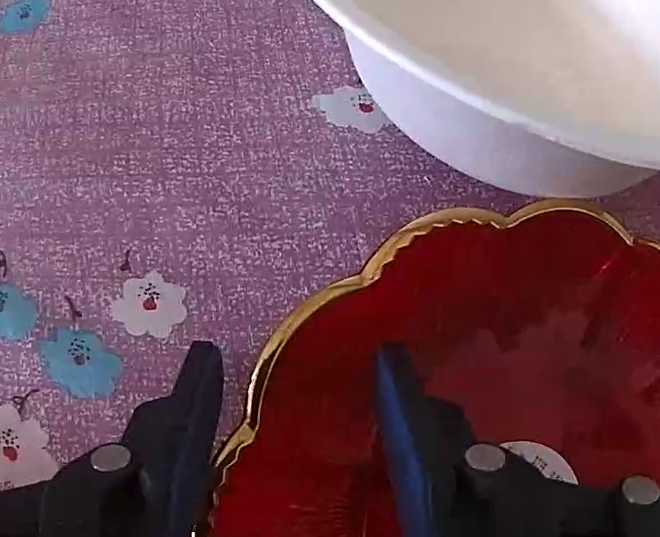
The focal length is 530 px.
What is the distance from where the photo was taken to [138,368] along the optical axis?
0.432ft

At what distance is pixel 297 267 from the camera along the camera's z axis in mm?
145

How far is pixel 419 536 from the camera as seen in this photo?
0.072m

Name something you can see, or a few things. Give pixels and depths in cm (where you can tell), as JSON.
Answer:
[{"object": "purple floral tablecloth", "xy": [0, 122], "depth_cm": 14.7}, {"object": "scalloped red glass plate", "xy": [514, 413]}, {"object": "white foam bowl", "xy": [523, 36], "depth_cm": 16.6}]

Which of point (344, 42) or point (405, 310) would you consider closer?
point (405, 310)

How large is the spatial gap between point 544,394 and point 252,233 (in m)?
0.093

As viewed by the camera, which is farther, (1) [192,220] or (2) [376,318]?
(1) [192,220]

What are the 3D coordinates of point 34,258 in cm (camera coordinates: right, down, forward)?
(-8.5, -0.1, 13.6)

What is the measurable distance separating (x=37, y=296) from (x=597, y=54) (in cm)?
20.2

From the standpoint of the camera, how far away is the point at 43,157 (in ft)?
0.478

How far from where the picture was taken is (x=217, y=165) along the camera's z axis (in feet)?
0.497

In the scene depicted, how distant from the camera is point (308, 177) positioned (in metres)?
0.153

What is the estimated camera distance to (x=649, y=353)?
0.423 feet

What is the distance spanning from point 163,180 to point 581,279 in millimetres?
121

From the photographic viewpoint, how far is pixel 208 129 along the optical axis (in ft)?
0.508

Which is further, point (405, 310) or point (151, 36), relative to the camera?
point (151, 36)

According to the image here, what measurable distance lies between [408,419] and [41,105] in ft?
0.491

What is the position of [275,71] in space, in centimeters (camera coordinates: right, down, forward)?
(-1.8, -6.5, 16.5)
